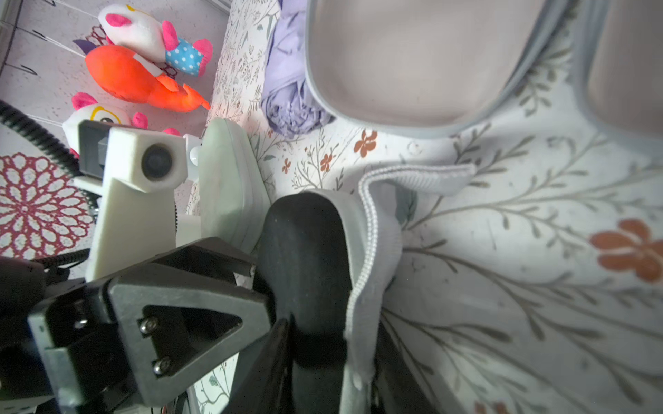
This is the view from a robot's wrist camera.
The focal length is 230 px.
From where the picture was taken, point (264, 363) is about 0.070m away.
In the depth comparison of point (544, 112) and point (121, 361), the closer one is point (544, 112).
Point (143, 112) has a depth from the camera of 0.533m.
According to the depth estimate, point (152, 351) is 0.116m from the camera.
